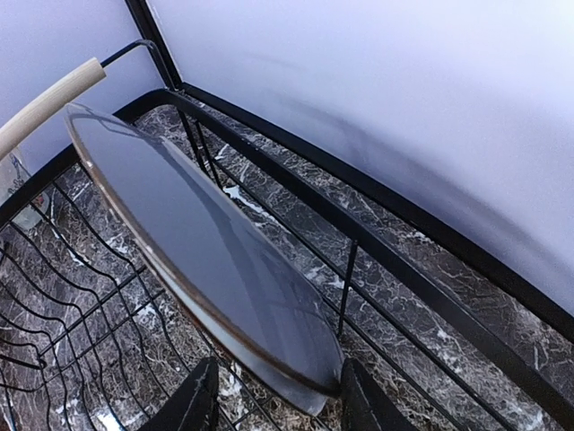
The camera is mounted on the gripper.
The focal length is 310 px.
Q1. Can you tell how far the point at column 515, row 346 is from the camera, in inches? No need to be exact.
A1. Approx. 7 inches.

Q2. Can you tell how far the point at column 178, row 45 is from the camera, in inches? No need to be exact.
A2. Approx. 19 inches.

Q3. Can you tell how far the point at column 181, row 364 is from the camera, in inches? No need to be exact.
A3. Approx. 9 inches.

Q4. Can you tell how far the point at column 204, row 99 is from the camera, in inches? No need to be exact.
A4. Approx. 19 inches.

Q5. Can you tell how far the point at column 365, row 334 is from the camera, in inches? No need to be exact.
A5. Approx. 9 inches.

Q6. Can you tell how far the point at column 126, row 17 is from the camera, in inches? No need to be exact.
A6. Approx. 18 inches.

